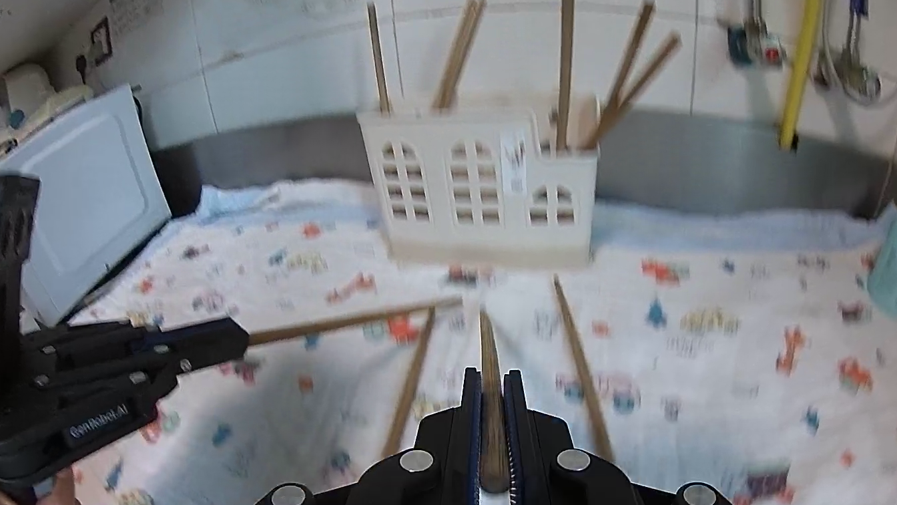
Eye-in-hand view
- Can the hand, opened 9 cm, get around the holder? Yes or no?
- No.
